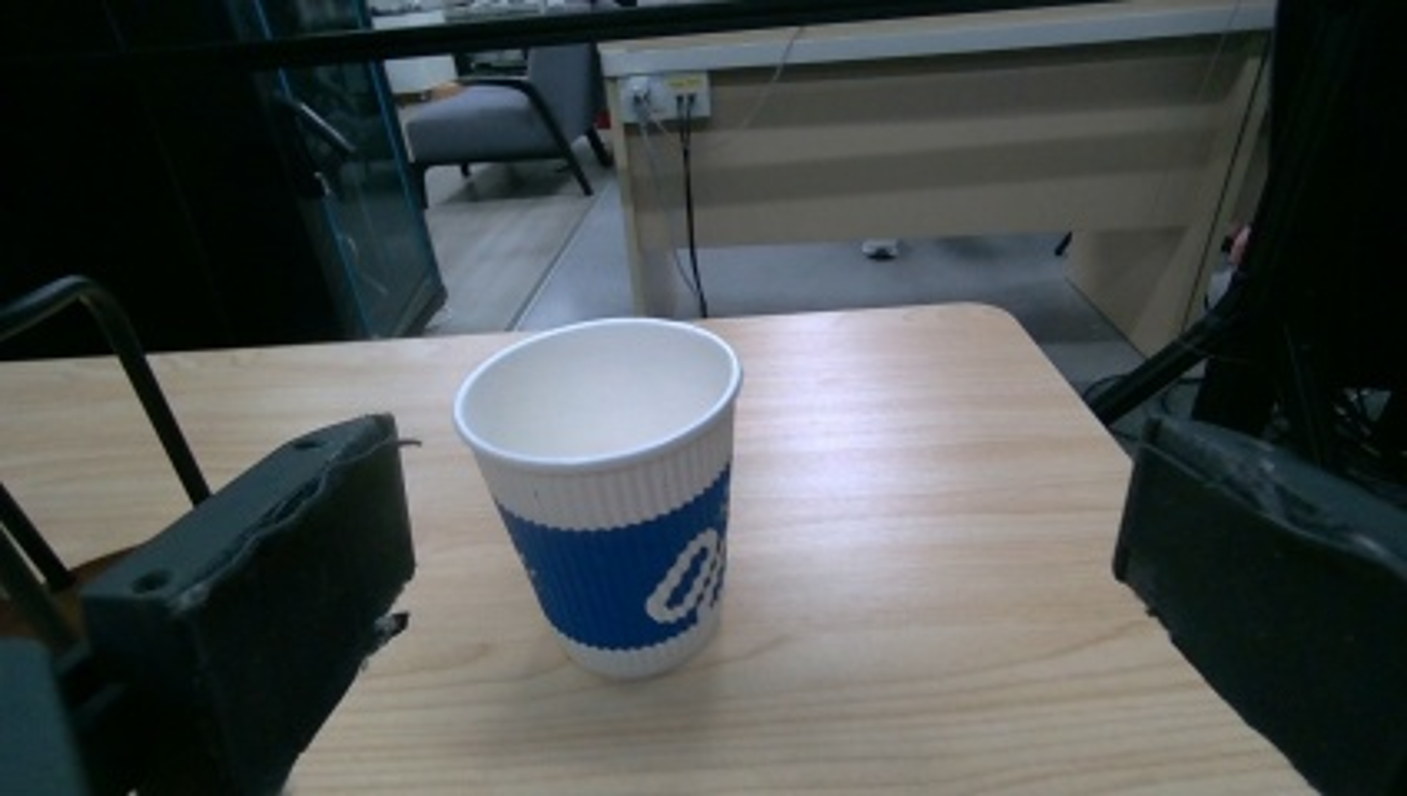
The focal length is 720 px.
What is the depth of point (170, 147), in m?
1.16
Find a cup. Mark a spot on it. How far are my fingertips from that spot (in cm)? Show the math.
Where the fingertips would meet: pixel (758, 439), depth ≈ 11.2 cm
Cup: pixel (592, 409), depth ≈ 23.9 cm
Ahead = object depth - fingertip depth = 23.9 - 11.2 = 12.7 cm
Right of the fingertips ≈ -4.5 cm
Down from the fingertips ≈ -0.2 cm
Total distance = √(ahead² + right² + down²) = √(12.7² + (-4.5)² + (-0.2)²) = 13.5 cm
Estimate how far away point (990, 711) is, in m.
0.20
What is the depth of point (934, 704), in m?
0.21
